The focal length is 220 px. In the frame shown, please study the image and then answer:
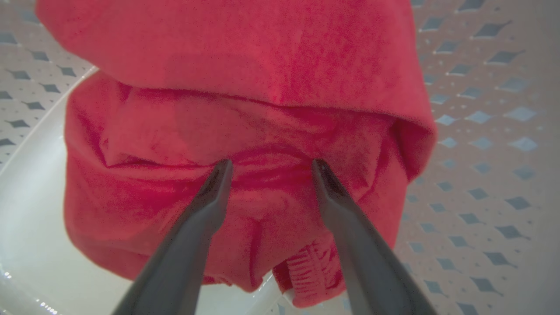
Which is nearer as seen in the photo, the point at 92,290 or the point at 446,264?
the point at 446,264

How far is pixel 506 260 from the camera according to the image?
0.253 feet

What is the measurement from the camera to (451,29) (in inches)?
3.09

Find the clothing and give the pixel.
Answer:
(244, 109)

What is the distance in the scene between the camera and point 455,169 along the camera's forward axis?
103 millimetres

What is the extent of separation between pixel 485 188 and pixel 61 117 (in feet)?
0.742

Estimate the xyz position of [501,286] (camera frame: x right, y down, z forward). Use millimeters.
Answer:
(84, 52, 75)

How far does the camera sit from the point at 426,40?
87 millimetres

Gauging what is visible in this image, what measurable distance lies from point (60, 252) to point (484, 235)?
0.806ft

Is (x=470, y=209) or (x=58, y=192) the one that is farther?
(x=58, y=192)

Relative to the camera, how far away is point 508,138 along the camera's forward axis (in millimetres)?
83

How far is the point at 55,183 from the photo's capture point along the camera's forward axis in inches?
5.14

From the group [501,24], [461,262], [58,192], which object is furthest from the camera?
[58,192]

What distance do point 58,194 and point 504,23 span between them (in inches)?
9.43

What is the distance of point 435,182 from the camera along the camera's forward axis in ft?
0.362

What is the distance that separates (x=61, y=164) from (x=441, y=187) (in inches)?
8.76

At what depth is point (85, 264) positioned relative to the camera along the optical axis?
142mm

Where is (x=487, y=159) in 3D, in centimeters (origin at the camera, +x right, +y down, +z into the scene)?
(9.1, 0.4, 9.0)
